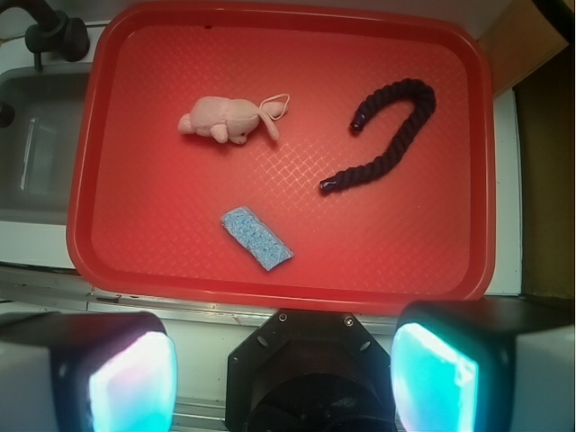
Input: How far does the camera sit from the bunny seen at [227, 120]?
Output: 26.8 centimeters
Input: How far does the tray seen at [485, 180] lie from the point of view of this shot?
Output: 27.8 centimeters
Input: Based on this photo, what's the distance between the dark tap seen at [44, 31] and point [64, 299]?
Output: 29.3 centimeters
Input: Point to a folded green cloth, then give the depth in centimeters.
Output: no folded green cloth visible
